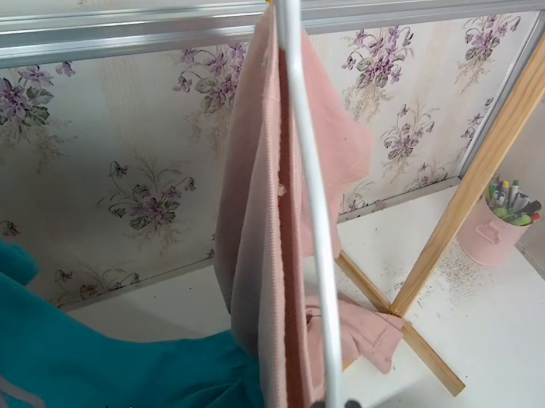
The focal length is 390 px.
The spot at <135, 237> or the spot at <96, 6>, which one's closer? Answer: It looks like the spot at <96, 6> is nearer.
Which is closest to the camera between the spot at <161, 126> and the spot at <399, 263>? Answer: That's the spot at <161, 126>.
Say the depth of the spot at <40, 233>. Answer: Somewhere near 21.8 inches.
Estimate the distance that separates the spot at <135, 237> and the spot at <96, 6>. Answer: Just about 12.2 inches.
